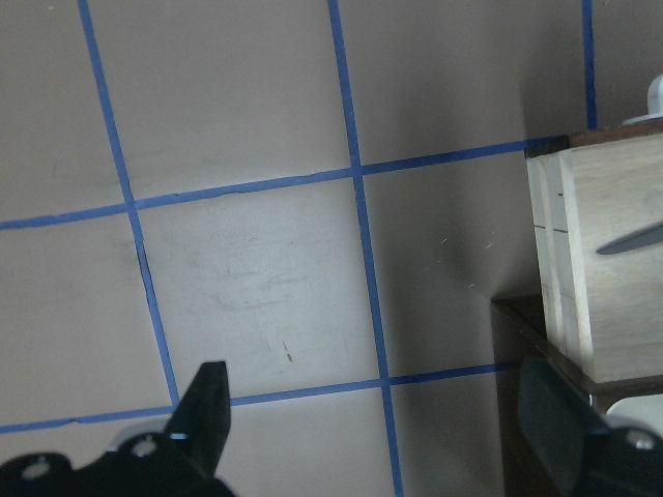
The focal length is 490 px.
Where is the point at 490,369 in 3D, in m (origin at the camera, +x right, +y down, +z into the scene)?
(0.167, 0.136, 0.538)

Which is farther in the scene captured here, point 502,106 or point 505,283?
point 505,283

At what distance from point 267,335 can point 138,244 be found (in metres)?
0.168

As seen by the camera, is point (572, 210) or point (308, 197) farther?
point (308, 197)

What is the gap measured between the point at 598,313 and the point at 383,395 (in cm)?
24.8

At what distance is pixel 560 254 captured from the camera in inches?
15.87

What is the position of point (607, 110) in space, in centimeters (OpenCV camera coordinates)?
(26.4, -13.5, 47.7)

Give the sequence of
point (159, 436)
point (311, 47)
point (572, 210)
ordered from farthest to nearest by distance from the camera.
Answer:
point (311, 47), point (572, 210), point (159, 436)

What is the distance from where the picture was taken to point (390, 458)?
56.3 cm

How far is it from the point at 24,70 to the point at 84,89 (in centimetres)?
6.2

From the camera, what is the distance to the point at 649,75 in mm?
469

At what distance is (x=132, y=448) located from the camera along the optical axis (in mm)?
95

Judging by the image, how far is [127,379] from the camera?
54.4cm

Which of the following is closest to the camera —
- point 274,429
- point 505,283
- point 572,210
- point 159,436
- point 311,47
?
point 159,436

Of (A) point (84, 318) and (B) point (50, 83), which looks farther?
(A) point (84, 318)

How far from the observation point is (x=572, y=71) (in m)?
0.469

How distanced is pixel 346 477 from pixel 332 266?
0.842 feet

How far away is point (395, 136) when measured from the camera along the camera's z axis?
1.590 feet

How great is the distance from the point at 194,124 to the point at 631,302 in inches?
16.82

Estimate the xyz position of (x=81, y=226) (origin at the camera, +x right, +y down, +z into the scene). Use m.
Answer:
(-0.272, -0.022, 0.509)

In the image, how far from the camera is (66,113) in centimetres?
48.4

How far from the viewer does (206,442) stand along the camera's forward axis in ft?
0.375

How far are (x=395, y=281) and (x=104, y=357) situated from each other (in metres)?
0.333
